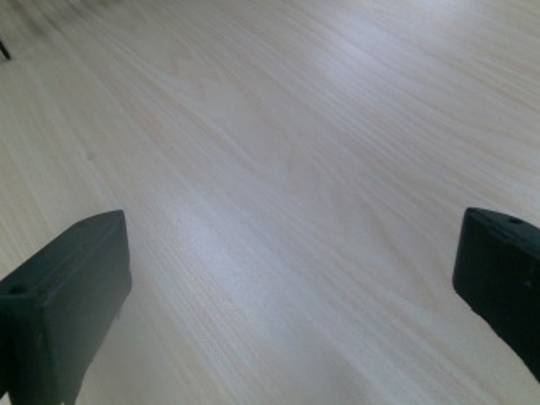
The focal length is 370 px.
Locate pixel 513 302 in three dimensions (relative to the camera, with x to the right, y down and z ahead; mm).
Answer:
(51, 21, 77)

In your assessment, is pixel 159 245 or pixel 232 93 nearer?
pixel 159 245

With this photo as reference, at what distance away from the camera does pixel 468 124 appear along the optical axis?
24.7cm

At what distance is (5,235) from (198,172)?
4.58 inches

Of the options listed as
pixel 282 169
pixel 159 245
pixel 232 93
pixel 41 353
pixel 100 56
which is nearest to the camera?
pixel 41 353

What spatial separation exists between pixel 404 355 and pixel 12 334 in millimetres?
159

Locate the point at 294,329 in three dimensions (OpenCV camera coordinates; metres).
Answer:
(0.012, 0.061, 0.176)

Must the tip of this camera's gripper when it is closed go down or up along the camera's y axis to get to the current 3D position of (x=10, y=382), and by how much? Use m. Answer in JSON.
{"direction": "down", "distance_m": 0.024}

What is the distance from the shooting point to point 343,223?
20.8 centimetres

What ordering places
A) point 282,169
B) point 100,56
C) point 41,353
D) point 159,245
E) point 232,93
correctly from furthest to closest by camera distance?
point 100,56 > point 232,93 > point 282,169 > point 159,245 > point 41,353

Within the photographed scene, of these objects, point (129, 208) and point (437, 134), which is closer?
point (129, 208)

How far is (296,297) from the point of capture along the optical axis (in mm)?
185

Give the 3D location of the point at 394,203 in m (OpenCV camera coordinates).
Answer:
(0.072, 0.001, 0.214)

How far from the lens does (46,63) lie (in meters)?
0.295

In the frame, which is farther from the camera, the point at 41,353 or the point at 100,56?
the point at 100,56

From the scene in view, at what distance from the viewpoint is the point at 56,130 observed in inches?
9.92

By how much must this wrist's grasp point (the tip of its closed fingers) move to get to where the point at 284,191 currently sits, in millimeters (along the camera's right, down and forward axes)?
(3, -13, 108)

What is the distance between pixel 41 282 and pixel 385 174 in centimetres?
20.0

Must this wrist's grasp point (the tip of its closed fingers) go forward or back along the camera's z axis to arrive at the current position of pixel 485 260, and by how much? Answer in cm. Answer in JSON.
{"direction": "back", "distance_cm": 2.9}

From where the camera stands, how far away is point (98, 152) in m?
0.240

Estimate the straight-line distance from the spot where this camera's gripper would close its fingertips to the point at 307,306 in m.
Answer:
0.084

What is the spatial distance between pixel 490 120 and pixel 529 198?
6.2 cm

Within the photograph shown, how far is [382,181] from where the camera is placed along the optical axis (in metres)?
0.223

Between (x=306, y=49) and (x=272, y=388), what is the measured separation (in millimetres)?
247

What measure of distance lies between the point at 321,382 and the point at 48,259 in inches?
5.28

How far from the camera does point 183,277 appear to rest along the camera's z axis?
0.627 feet

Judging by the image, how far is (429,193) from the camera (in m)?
0.217
